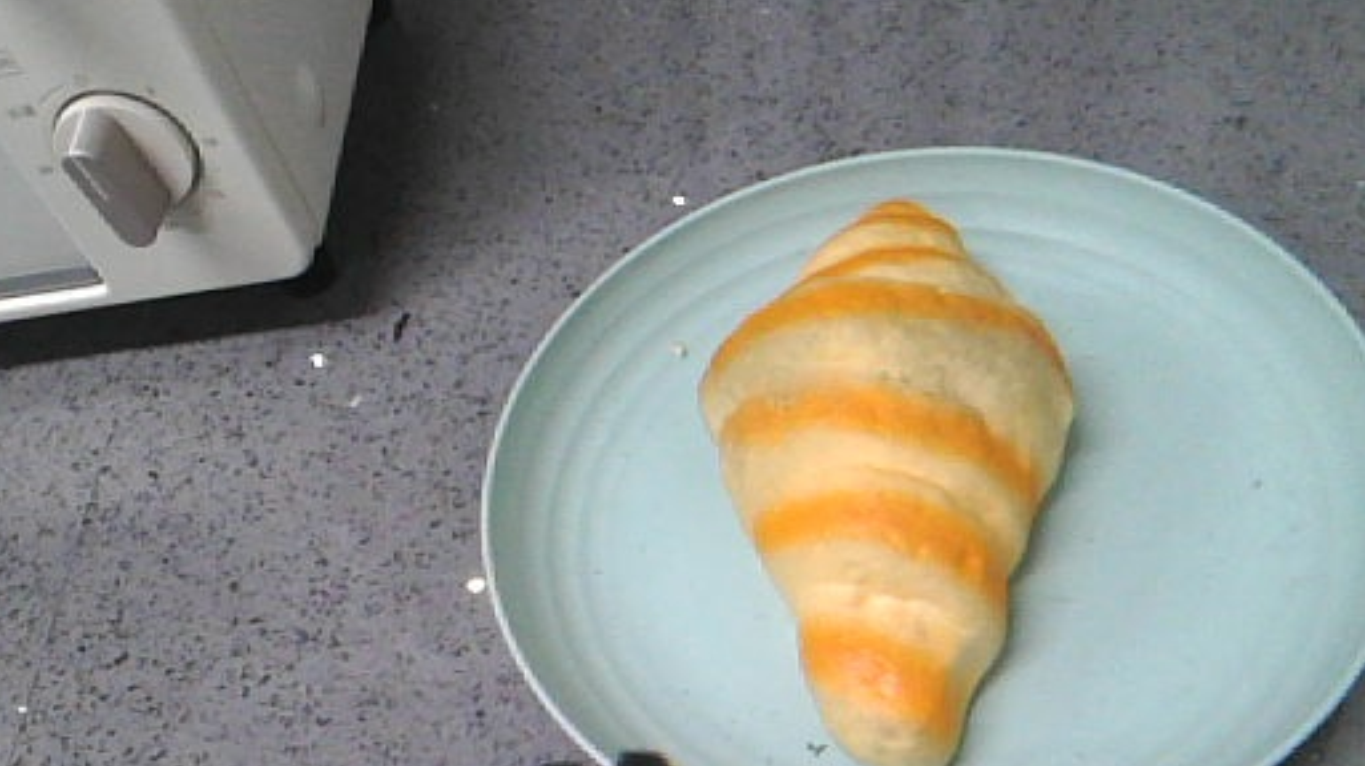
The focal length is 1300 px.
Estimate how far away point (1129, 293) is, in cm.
33.3
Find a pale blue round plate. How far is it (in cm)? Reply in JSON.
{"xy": [1209, 578], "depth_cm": 28.7}
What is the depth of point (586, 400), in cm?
34.7
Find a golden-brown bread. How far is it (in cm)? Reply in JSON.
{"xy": [884, 405], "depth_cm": 28.0}
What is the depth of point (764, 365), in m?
0.298
